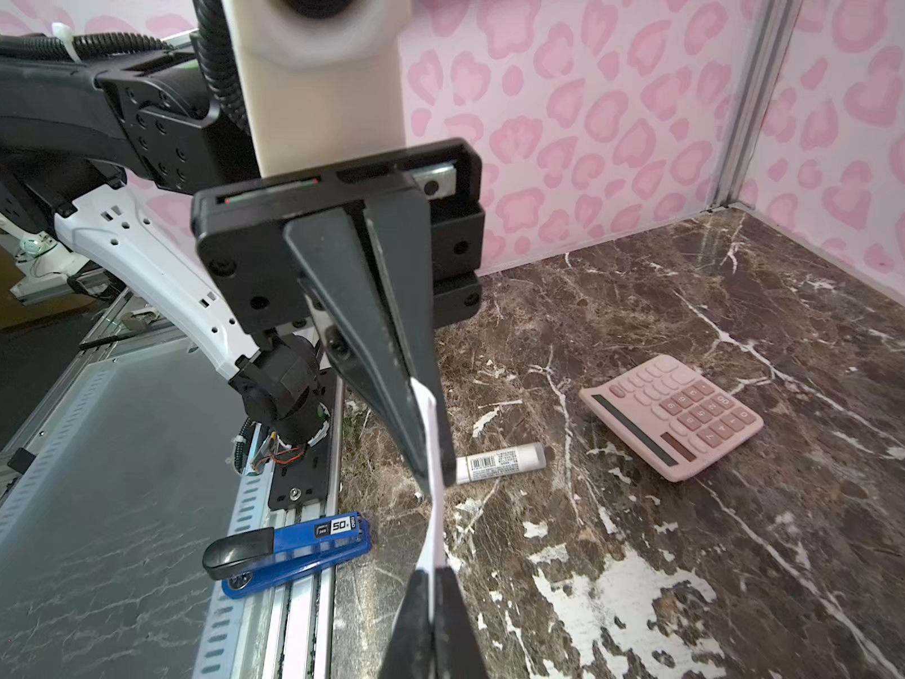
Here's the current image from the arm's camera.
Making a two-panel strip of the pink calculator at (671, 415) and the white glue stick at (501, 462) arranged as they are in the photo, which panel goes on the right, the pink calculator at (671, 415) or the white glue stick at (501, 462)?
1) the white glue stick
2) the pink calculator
2)
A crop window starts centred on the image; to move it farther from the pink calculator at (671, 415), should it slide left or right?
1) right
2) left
2)
